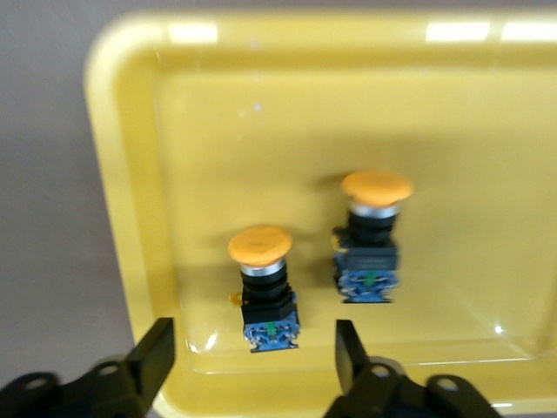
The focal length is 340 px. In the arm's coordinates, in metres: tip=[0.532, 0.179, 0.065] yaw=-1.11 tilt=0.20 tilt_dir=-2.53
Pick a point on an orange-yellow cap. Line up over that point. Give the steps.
Orange-yellow cap: at (259, 246)
Going straight down, the gripper lands at: (259, 290)
Error right in the image ≈ 0.000 m
Error up in the image ≈ 0.027 m
Image right, in the arm's axes = (cos(yaw), sin(yaw)) = (cos(-1.11), sin(-1.11)) = (0.445, -0.896)
Image up, in the arm's axes = (-sin(yaw), cos(yaw)) = (0.896, 0.445)
Move = error right · image right + error up · image up = 0.000 · (0.445, -0.896) + 0.027 · (0.896, 0.445) = (0.024, 0.012) m
New position = tip + move = (0.532, 0.179) + (0.024, 0.012) = (0.556, 0.191) m
Distance to move = √(0.024² + 0.012²) = 0.027 m
Lined up to begin with (within 0.02 m)? 0.027 ≥ 0.02, so no
